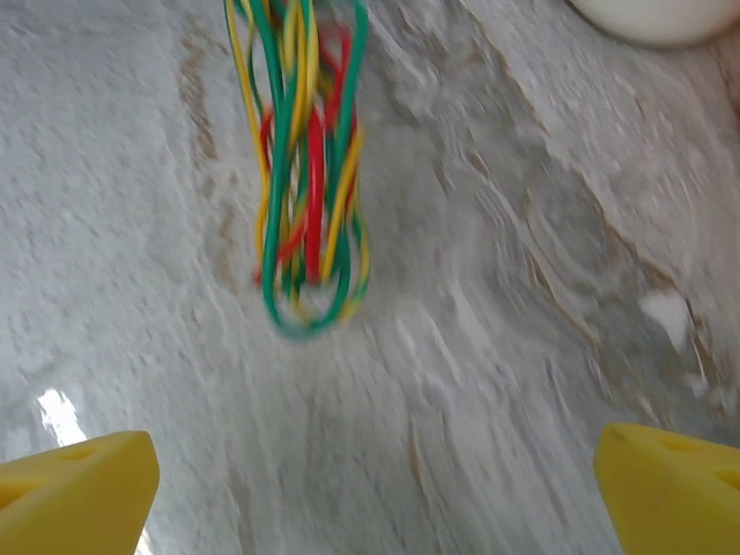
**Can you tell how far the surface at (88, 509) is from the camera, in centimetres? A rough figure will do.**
~7 cm

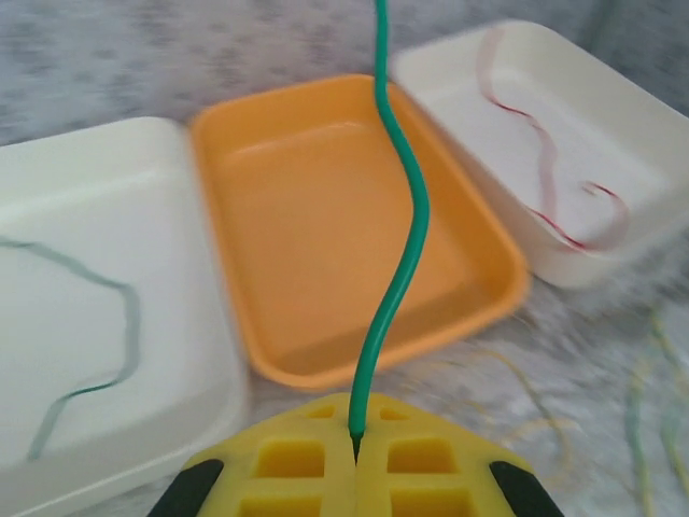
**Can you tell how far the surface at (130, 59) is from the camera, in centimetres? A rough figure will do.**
~43 cm

